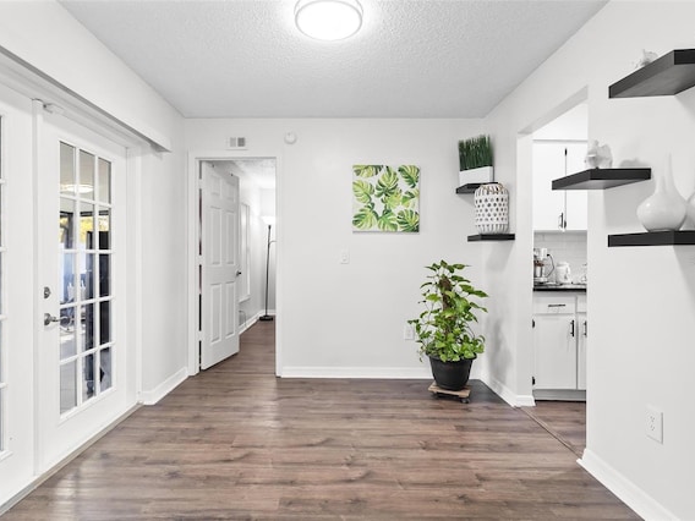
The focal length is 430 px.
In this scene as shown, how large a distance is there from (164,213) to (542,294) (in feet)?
9.89

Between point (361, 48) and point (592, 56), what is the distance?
4.05ft

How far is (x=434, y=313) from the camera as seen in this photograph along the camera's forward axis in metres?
3.56

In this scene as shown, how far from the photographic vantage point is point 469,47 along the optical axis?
2549mm

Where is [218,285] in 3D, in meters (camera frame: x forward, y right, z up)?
(4.33, -1.29, -0.25)

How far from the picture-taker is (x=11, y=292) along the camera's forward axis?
1.99 m

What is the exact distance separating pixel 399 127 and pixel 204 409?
9.21 feet

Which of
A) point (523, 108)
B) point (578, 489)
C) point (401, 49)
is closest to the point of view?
point (578, 489)

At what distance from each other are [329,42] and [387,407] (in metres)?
2.44

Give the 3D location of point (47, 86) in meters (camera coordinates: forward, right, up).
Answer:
(2.06, -1.44, 0.84)

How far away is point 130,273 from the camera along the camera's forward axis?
3.10m

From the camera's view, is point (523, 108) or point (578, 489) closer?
point (578, 489)

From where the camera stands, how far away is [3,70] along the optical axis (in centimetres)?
185

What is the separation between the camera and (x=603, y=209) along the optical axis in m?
2.16

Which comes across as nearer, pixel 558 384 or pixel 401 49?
pixel 401 49

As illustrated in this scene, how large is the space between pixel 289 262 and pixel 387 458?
1992mm

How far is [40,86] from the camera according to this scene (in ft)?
6.72

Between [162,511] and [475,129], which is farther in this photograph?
[475,129]

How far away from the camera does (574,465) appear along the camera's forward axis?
2.32 meters

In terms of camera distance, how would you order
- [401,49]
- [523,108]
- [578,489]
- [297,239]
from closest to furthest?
[578,489] → [401,49] → [523,108] → [297,239]

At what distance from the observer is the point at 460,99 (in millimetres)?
3417

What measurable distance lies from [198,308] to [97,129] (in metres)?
1.82

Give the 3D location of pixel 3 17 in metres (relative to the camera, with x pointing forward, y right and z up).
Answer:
(1.68, -1.35, 0.95)
